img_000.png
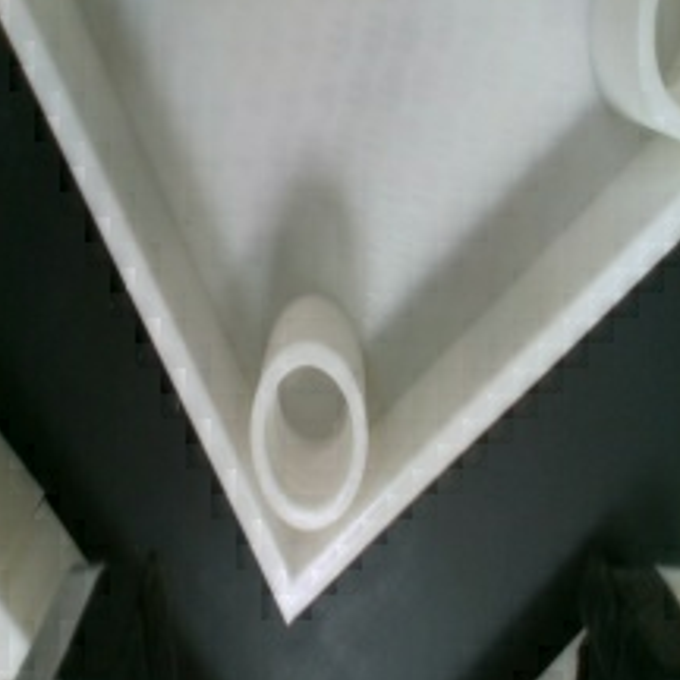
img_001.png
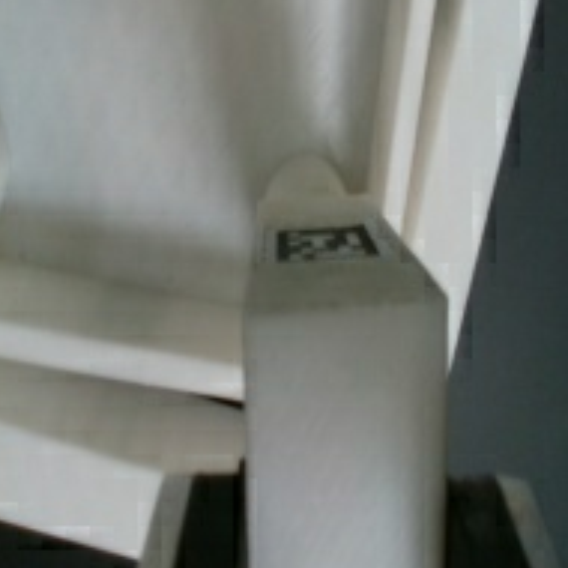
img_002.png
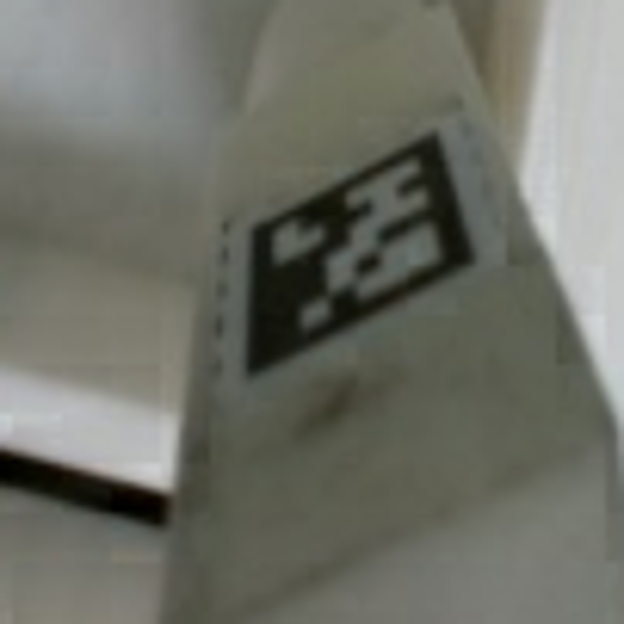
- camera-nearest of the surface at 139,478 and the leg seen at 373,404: The leg seen at 373,404.
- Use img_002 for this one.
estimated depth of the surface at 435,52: 4.4 in.
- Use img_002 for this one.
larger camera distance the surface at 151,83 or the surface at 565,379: The surface at 151,83.
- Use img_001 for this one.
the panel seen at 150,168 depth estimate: 6.2 in.
